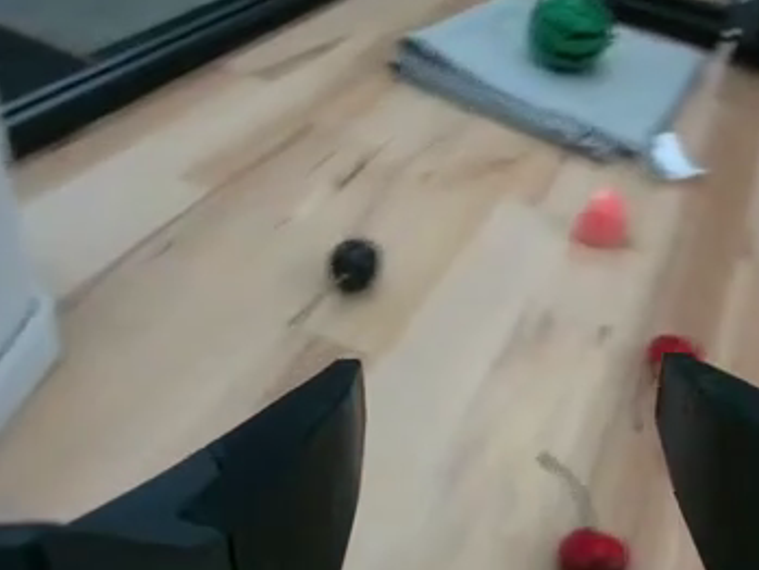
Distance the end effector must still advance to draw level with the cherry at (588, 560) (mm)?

Looking down the gripper's axis, the fingertips are behind the cherry at (588, 560) by 86 mm.

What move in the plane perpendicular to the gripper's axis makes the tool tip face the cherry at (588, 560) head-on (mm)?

For the TCP to aim directly at the cherry at (588, 560), the required in-plane correction is 37 mm right and 114 mm down.

